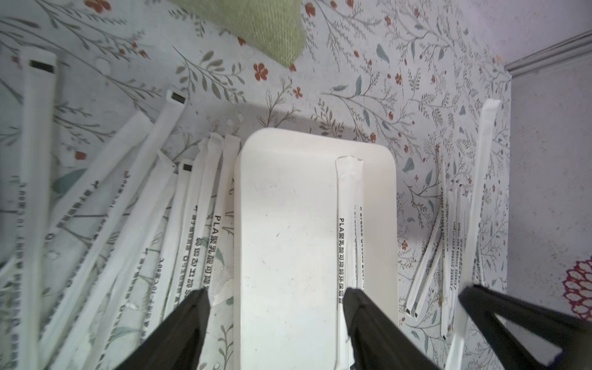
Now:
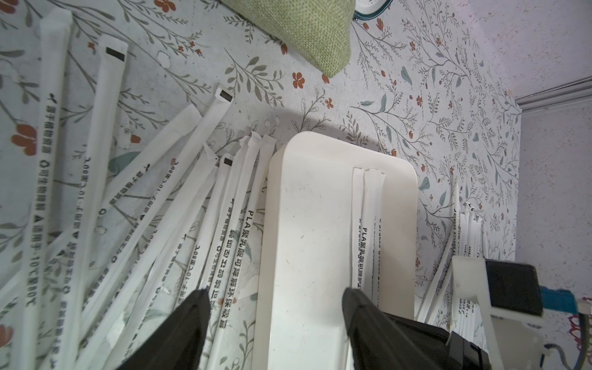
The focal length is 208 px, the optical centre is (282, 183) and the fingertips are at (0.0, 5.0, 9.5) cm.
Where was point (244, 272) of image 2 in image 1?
[217, 277]
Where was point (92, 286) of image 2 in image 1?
[49, 313]
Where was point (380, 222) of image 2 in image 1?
[361, 210]
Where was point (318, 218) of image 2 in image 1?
[291, 214]
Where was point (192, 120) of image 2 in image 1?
[143, 128]
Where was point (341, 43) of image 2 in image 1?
[291, 29]
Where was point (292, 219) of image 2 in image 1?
[264, 218]
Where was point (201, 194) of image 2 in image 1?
[161, 204]
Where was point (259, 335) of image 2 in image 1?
[238, 337]
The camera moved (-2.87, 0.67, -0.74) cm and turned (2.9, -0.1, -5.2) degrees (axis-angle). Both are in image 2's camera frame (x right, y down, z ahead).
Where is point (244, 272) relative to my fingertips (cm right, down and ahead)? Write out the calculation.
Match in image 1: (217, 277)
Lens distortion: small
Without the rotation = (217, 277) rotated by (-2.9, 0.1, 5.2) degrees = (207, 283)
Shift in x = 207 − 244 = -37 px
Pixels from centre = 207 − 282 = -75 px
Depth = (focal length × move right − pixels from centre × move ahead) / shift = (208 × (-2.87) − (-75) × (-0.74)) / (-37) = (-596.96 − 55.5) / (-37) = -652.46 / (-37) = 17.6 cm
Right of the camera ≈ -3.2 cm
Down from the camera ≈ 7.1 cm
Offset = (right, down, depth) − fingertips = (-3.2, 7.1, 17.6) − (0.0, 5.0, 9.5) = (-3.2, 2.1, 8.1) cm
If I closed now, would that point be between the fingertips? no
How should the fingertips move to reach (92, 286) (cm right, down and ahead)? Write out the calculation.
Match in image 1: (49, 313)
Lens distortion: small
Without the rotation = (49, 313) rotated by (-2.9, 0.1, 5.2) degrees = (31, 305)
Shift in x = 31 − 92 = -61 px
Pixels from centre = 31 − 282 = -251 px
Depth = (focal length × move right − pixels from centre × move ahead) / shift = (208 × (-2.87) − (-251) × (-0.74)) / (-61) = (-596.96 − 185.74) / (-61) = -782.7 / (-61) = 12.8 cm
Right of the camera ≈ -11.7 cm
Down from the camera ≈ 6.0 cm
Offset = (right, down, depth) − fingertips = (-11.7, 6.0, 12.8) − (0.0, 5.0, 9.5) = (-11.7, 1.0, 3.3) cm
If I closed now, would that point be between the fingertips? no
